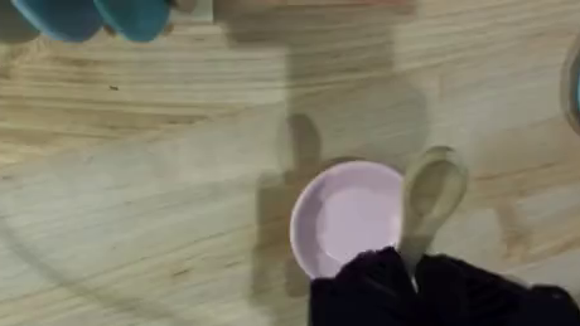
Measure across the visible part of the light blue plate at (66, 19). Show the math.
Physical size ≈ 2.4 cm
Opposite edges: (28, 20), (101, 20)
Size in pixels = 101 - 28 = 73 px
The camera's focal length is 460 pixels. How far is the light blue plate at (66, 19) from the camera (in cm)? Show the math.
Distance = focal length × physical size / size in pixels = 460 × 2.4 / 73 = 15.1 cm
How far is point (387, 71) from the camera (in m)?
0.257
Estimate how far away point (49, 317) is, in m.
0.268
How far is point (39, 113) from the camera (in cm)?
23.7
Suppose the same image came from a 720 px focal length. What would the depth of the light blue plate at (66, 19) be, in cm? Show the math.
Distance = focal length × physical size / size in pixels = 720 × 2.4 / 73 = 23.7 cm
